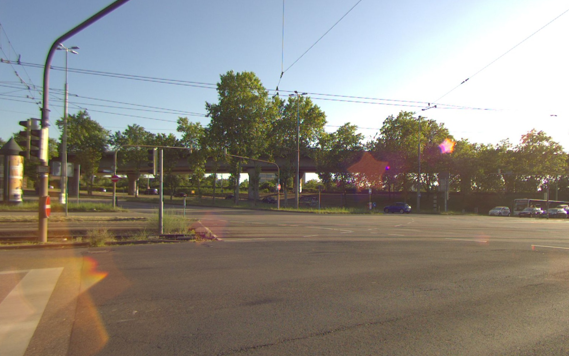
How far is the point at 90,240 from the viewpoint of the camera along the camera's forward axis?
1015 cm

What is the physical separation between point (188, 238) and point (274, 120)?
3630 cm

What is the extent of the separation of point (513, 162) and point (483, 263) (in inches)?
3173

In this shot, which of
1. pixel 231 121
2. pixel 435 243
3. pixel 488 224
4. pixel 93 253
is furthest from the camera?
pixel 231 121

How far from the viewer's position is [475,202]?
67.5 meters

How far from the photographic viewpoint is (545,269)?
24.0 feet

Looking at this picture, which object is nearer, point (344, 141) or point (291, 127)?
point (291, 127)

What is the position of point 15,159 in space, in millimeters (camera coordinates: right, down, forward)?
(-21016, -1367, 29141)

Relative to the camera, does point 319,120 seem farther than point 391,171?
No

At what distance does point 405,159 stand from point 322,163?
55.5 feet

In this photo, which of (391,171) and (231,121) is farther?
(391,171)

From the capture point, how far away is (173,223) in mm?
15272

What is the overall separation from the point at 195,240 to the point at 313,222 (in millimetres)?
9730

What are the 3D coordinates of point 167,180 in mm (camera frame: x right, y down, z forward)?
(-18628, 470, 57964)

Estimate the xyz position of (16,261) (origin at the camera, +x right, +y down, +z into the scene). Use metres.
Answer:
(-5.36, 1.61, 7.35)

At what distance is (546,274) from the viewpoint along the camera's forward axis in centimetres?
671

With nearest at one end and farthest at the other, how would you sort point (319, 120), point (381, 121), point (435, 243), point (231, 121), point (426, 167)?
point (435, 243) < point (231, 121) < point (319, 120) < point (426, 167) < point (381, 121)

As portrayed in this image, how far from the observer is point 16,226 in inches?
571

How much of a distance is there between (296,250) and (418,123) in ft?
200

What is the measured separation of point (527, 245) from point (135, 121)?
245ft

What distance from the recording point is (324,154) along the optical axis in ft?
242

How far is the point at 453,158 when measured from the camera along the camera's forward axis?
62427 millimetres

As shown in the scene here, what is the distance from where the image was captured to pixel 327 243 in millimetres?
10909
